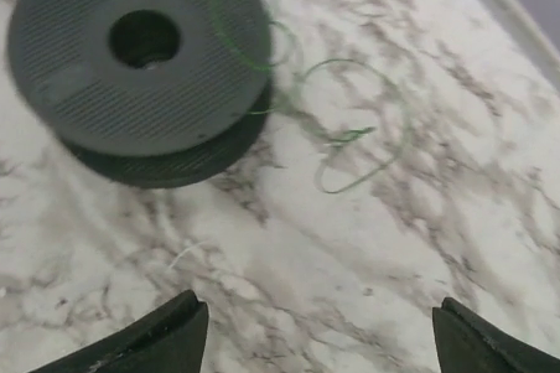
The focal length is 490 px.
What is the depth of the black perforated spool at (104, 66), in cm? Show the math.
Actual size ≈ 18.8 cm
Opposite edges: (10, 66), (265, 66)
Size in the image = 265 − 10 = 255 px
Depth = focal length × actual size ÷ size in the image = 490 × 18.8 ÷ 255 = 36.1 cm
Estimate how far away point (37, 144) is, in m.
0.41
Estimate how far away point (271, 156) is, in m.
0.43
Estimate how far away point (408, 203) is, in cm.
43.9
